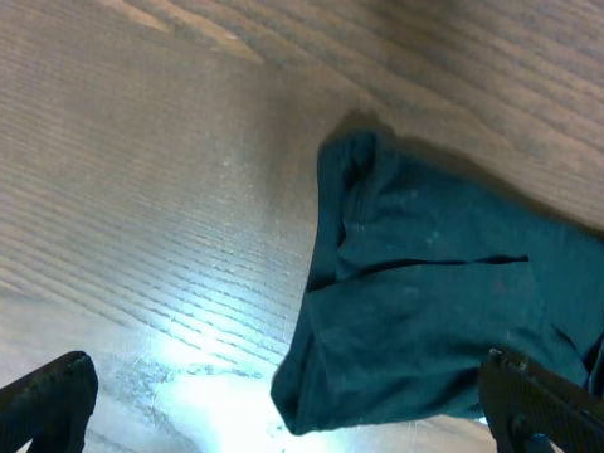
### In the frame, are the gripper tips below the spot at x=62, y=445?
no

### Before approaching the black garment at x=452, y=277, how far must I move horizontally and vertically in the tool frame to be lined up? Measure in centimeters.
9.9 centimeters right, 6.4 centimeters down

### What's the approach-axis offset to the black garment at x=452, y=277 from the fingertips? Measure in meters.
0.138 meters

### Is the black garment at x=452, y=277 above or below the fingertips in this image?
above

